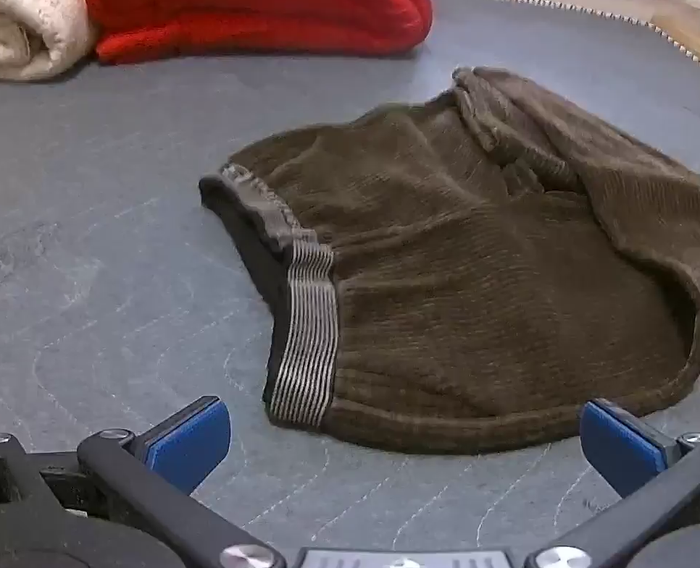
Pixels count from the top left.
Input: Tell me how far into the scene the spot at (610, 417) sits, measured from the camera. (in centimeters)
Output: 11.5 cm
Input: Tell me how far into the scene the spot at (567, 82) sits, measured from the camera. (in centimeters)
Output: 72.4 cm
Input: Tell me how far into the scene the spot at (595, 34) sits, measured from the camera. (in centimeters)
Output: 90.9 cm
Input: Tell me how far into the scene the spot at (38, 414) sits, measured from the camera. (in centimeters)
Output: 34.3 cm
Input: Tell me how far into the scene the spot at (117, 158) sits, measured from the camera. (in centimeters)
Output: 57.4 cm
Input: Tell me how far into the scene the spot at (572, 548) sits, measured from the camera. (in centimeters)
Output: 6.1 cm
